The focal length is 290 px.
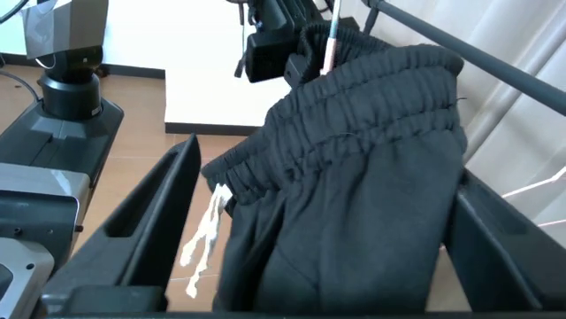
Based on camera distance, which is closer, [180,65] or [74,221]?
[74,221]

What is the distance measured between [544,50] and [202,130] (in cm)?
186.2

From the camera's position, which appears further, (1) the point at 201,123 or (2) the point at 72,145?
(1) the point at 201,123

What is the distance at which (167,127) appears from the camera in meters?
2.028

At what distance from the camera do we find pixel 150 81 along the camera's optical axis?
2.446 metres

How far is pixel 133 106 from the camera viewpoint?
83.40 inches

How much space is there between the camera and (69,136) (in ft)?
1.621

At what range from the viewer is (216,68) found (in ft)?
6.499

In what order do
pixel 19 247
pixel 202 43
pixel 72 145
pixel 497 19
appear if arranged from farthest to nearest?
pixel 202 43
pixel 497 19
pixel 72 145
pixel 19 247

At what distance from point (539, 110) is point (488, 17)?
0.918ft

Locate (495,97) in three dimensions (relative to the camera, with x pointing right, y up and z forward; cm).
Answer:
(52.9, 15.6, 68.3)

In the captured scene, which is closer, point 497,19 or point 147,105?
point 497,19

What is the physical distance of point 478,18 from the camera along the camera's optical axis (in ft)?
2.396

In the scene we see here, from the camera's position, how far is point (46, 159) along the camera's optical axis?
1.493ft

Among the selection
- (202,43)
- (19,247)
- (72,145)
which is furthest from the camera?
(202,43)

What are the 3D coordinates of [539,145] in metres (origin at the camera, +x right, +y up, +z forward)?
(0.561, 0.034, 0.599)

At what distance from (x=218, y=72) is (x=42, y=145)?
1598 mm

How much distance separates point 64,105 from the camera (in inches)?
19.14

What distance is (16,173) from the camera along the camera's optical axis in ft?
1.378

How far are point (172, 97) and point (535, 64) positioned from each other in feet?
6.439

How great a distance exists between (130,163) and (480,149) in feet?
5.625

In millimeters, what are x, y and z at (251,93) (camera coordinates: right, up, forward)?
(-199, 475, 1988)

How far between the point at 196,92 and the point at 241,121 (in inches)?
14.89
